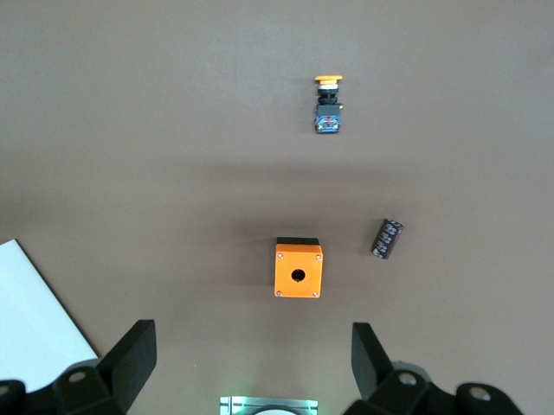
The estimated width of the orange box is 72 millimetres.
